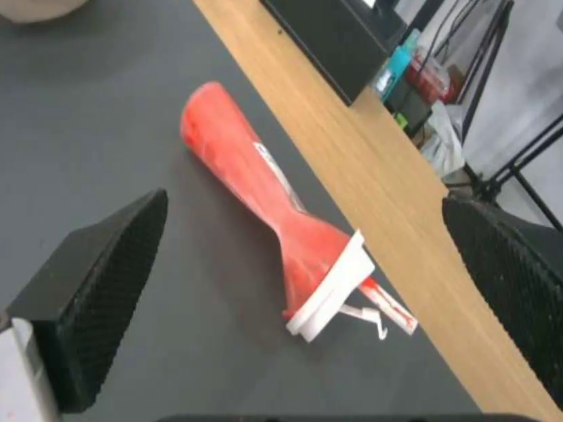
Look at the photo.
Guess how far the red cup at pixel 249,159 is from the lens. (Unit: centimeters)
28.1 cm.
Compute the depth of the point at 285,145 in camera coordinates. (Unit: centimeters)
41.4 cm.
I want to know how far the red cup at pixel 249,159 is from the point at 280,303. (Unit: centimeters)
10.7 cm.
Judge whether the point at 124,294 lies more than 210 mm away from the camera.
No.
